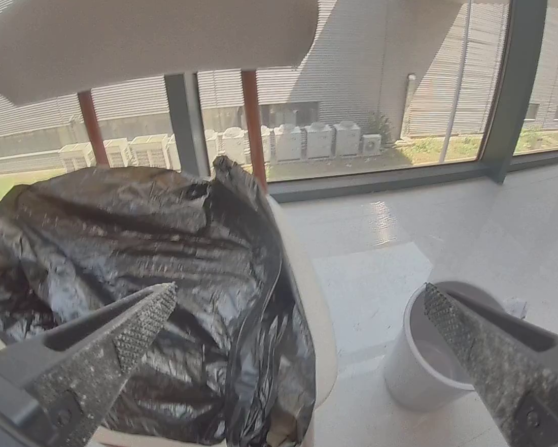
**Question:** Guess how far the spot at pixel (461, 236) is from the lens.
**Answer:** Depth: 862 millimeters.

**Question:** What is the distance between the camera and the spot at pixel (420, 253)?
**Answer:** Maybe 836 millimeters.

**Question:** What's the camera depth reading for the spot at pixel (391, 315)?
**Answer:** It's 701 millimeters away.

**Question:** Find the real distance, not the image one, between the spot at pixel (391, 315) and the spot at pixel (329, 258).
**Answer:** That's roughly 260 millimeters.

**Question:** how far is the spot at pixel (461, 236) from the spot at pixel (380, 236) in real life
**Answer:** Close to 316 millimeters.

